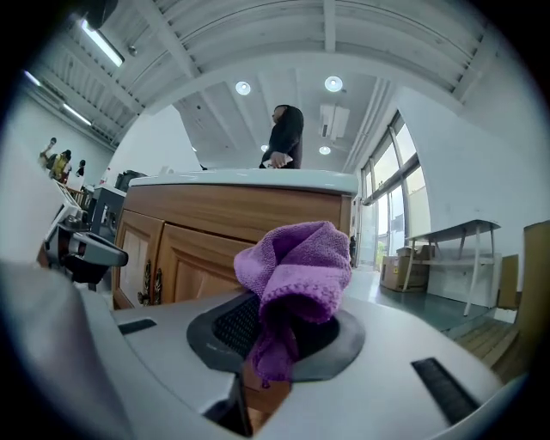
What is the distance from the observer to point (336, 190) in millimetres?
140

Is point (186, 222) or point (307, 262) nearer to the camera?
point (307, 262)

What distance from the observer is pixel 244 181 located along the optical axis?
0.557 ft

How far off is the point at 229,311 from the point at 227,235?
11.1cm

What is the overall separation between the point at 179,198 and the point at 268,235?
0.196 meters

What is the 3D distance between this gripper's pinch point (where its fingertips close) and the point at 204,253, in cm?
10.6

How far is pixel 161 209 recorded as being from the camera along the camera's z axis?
0.655 feet

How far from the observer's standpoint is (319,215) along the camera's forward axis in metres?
0.144

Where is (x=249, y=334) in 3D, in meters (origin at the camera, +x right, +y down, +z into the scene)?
(-0.020, 0.085, 0.077)

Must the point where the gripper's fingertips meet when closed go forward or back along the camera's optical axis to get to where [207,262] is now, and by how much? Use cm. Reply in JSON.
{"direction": "forward", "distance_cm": 5.1}

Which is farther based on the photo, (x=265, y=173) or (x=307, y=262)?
(x=265, y=173)

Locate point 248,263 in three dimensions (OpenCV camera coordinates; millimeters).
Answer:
(-23, 34, 99)

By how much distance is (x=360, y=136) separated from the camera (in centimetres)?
376.0

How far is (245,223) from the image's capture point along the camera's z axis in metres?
0.160

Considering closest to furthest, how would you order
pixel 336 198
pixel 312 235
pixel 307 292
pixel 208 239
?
pixel 307 292
pixel 312 235
pixel 336 198
pixel 208 239

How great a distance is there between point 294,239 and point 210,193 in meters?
0.152

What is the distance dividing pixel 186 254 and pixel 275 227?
14.2 cm

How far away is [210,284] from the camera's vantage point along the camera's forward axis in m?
0.154

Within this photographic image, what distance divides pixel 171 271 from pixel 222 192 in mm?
153

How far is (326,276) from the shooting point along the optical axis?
0.072 m

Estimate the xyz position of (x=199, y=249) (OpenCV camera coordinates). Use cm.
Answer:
(-10.8, 4.0, 16.3)

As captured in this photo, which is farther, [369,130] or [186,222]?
[369,130]

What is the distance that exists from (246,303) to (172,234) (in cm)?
18.8

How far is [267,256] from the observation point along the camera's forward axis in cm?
9.5

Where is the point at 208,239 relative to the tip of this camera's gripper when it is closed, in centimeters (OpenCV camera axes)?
(-8.7, -2.8, 5.8)

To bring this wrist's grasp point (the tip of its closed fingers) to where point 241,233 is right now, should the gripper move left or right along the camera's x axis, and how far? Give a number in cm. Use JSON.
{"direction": "left", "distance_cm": 3.7}

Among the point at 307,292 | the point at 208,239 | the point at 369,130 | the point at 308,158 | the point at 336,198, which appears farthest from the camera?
the point at 308,158
